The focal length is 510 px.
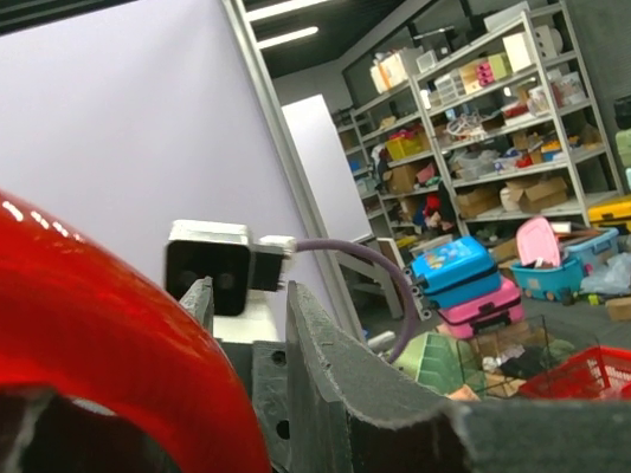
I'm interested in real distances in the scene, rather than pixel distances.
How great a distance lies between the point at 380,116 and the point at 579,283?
2.97 meters

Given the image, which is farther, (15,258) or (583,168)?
(583,168)

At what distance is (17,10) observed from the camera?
2.62 meters

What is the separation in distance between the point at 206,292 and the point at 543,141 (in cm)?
466.5

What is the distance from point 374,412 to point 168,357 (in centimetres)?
2.7

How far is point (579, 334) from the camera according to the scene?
268.7 centimetres

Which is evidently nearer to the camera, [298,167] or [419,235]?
[298,167]

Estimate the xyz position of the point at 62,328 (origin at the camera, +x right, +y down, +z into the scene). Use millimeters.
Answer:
(-24, 9, 47)

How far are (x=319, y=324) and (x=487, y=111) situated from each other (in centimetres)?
492.8

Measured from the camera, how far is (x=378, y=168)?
19.556ft

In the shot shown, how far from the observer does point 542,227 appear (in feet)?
12.73

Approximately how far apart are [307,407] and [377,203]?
600.1cm

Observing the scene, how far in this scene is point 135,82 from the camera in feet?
2.52

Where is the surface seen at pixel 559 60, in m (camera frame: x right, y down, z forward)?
(1.803, -1.314, 4.007)

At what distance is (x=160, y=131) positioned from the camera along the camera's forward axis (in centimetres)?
77.8

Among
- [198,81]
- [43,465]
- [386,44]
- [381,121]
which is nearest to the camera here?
[43,465]

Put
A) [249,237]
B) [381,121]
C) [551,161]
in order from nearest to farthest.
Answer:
[249,237]
[551,161]
[381,121]

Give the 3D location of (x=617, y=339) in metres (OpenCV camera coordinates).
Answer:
(1.566, 0.542, 2.863)

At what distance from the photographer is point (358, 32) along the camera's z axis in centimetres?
541.8

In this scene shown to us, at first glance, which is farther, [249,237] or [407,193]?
[407,193]

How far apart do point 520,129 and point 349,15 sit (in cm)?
189.5

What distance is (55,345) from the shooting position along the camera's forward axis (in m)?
0.05

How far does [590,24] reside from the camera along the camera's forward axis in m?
3.94
